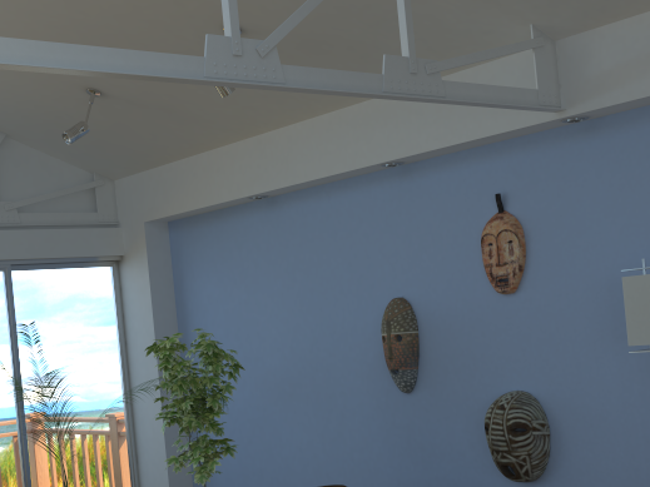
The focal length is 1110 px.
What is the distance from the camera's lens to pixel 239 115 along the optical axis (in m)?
6.60

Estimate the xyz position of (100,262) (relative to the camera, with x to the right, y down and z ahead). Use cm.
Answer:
(-163, 14, 802)

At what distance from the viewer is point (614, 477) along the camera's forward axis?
5187 mm

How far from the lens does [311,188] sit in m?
6.77

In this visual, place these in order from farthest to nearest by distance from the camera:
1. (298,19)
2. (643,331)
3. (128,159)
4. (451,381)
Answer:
(128,159)
(451,381)
(643,331)
(298,19)

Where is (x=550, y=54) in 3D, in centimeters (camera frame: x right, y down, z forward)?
(102, -85, 513)

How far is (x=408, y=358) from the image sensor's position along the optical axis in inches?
240

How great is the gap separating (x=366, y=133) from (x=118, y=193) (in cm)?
263

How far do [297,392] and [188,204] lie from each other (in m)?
1.49

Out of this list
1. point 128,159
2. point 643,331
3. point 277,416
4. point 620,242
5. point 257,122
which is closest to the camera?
point 643,331

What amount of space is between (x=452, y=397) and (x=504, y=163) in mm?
1276

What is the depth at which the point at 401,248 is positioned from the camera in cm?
621

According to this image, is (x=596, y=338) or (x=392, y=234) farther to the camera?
(x=392, y=234)

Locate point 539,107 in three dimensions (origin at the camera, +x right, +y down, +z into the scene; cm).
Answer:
(94, -60, 499)

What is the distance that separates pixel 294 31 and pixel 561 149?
141 centimetres

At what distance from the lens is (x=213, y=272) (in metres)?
7.56

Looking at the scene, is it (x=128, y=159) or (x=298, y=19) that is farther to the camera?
(x=128, y=159)

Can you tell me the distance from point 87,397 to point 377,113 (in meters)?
3.22

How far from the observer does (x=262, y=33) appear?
5.59 m

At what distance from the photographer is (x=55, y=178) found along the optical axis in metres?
7.87

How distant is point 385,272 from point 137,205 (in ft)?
7.69

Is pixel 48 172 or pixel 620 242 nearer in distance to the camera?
pixel 620 242

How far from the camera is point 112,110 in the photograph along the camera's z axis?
6884mm
